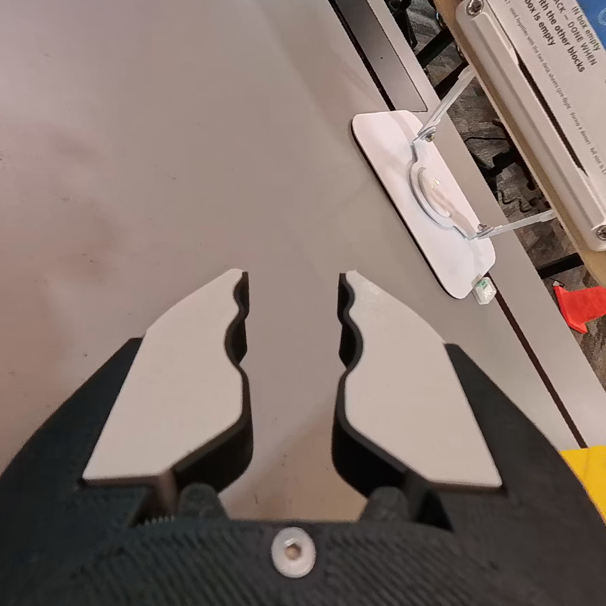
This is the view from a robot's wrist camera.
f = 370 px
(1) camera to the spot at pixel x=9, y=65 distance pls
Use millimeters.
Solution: From where the picture was taken, the spot at pixel x=9, y=65 is about 192 mm away.
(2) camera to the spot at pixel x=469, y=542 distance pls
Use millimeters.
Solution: From where the picture was taken, the spot at pixel x=469, y=542 is about 57 mm away.
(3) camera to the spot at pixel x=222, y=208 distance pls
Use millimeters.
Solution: From where the picture was taken, the spot at pixel x=222, y=208 is about 248 mm away.
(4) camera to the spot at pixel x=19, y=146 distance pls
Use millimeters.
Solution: From where the picture was taken, the spot at pixel x=19, y=146 is about 182 mm away.
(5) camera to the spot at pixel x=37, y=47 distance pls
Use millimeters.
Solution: From where the picture was taken, the spot at pixel x=37, y=47 is about 204 mm away.
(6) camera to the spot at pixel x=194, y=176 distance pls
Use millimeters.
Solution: From where the picture was taken, the spot at pixel x=194, y=176 is about 243 mm away.
